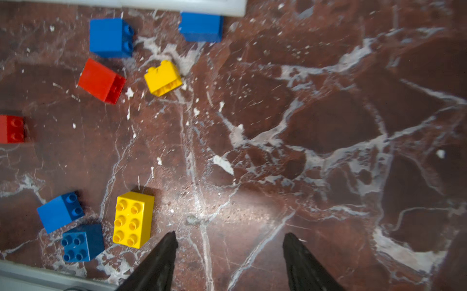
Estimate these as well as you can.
More than 8 centimeters wide: is that true of the small yellow brick at pixel <162, 78>? no
